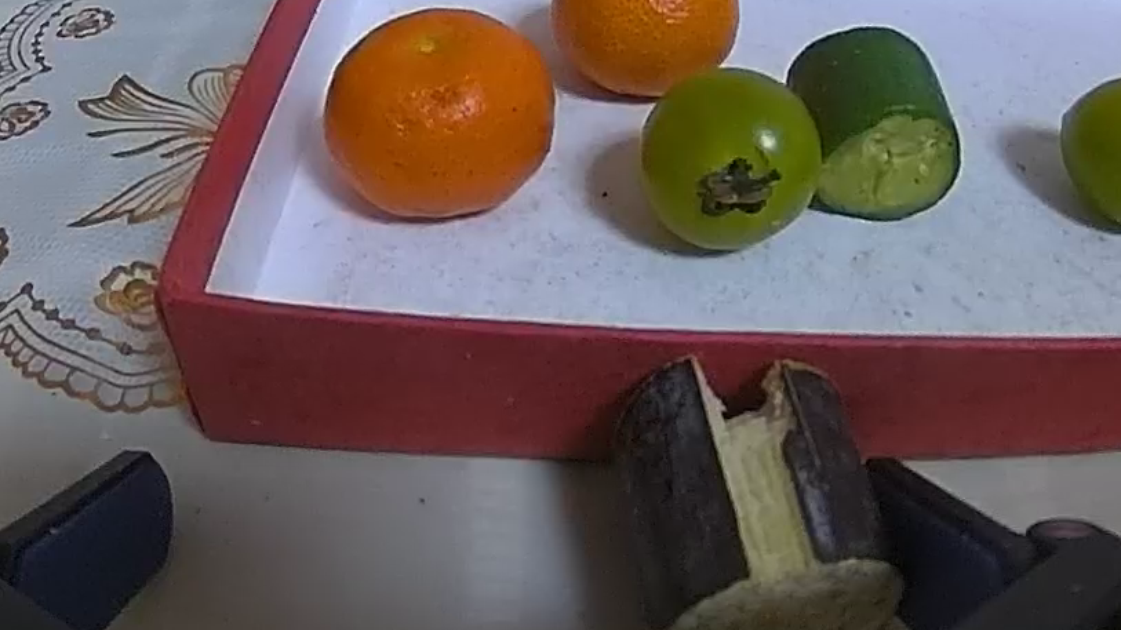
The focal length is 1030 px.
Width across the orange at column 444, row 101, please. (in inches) Approximately 1.7 in
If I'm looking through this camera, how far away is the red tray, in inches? Approximately 5.9 in
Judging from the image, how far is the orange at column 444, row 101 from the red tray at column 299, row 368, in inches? Approximately 2.5 in
